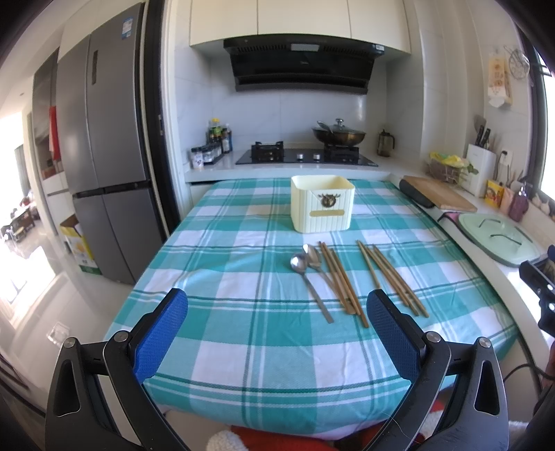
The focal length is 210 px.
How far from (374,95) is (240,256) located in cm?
147.9

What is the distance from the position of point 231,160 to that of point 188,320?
3.201ft

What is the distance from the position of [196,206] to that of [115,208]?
70.1 centimetres

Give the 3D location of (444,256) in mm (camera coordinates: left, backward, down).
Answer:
(-460, -450, 72)

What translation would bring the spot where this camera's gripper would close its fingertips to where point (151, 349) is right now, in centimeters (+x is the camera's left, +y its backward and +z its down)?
(5.2, 6.2, 1.5)

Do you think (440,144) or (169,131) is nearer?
(169,131)

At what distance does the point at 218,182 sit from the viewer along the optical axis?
39.12 inches

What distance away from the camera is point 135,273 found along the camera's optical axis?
126.7 centimetres

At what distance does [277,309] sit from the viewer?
0.361m

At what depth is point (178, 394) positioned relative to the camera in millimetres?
212

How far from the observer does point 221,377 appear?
9.59 inches

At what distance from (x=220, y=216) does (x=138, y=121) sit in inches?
26.45

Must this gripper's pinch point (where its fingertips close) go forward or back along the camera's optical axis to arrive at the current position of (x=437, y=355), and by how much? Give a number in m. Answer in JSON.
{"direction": "back", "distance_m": 0.078}

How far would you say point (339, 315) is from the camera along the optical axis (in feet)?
1.121

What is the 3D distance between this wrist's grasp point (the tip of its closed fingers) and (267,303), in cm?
26.3

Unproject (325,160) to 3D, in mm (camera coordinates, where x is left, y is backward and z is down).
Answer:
(-260, -1059, -360)

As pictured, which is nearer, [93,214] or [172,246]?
[172,246]

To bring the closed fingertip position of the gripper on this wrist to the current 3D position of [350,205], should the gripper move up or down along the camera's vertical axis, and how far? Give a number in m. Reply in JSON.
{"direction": "up", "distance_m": 0.099}

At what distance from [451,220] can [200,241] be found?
2.447 feet

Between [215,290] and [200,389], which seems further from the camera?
[215,290]

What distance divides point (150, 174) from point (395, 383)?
1174 mm

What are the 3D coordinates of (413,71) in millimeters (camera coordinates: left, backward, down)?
(-788, -773, -901)

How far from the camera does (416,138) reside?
0.945 metres

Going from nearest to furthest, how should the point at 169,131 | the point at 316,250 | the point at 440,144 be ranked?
the point at 316,250
the point at 169,131
the point at 440,144

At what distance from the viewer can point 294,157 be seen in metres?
1.141

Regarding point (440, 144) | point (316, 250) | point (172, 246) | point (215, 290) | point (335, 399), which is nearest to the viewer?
point (335, 399)

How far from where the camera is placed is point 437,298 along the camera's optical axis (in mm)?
338
